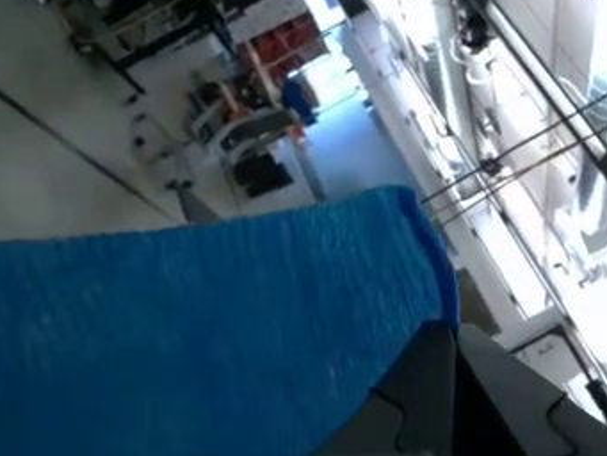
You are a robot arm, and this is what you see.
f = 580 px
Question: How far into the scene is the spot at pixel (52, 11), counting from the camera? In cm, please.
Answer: 429.2 centimeters

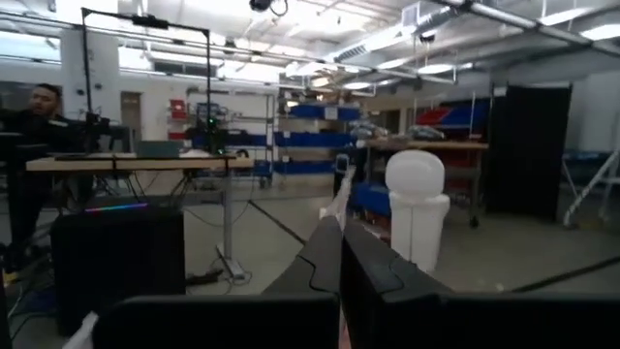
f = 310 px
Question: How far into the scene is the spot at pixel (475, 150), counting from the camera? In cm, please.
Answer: 355.1 centimeters

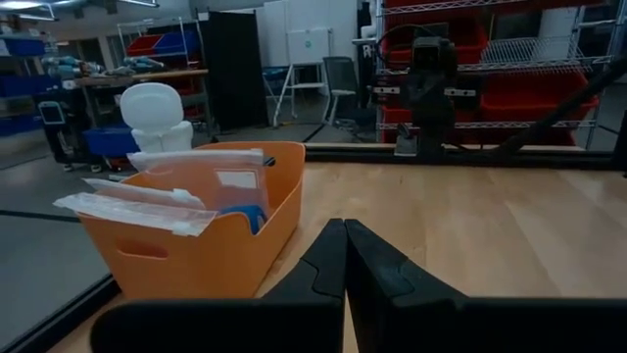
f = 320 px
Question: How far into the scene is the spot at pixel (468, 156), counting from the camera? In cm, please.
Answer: 69.1 centimeters

